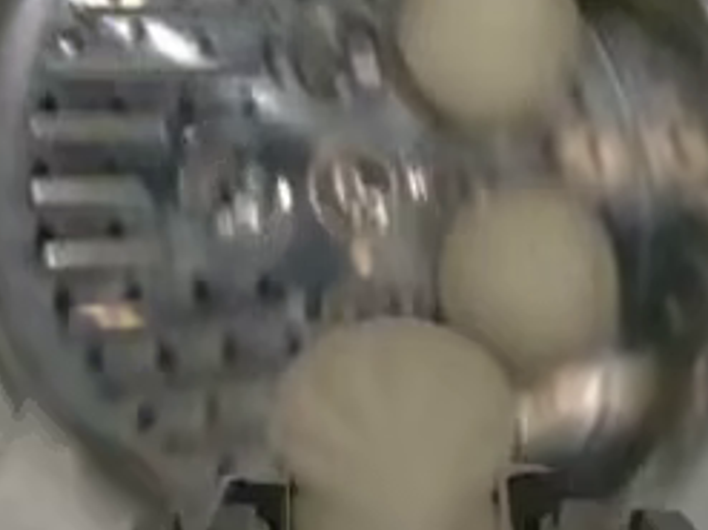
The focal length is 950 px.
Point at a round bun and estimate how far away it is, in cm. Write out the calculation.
Position in the image: (488, 24)
Opposite edges: (399, 27), (580, 27)
Apparent size = 580 - 399 = 181 px
Real size ≈ 7.1 cm
Depth = focal length * real size / apparent size = 950 * 7.1 / 181 = 37.3 cm
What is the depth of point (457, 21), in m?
0.358
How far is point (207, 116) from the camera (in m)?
0.356
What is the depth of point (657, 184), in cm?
38.6
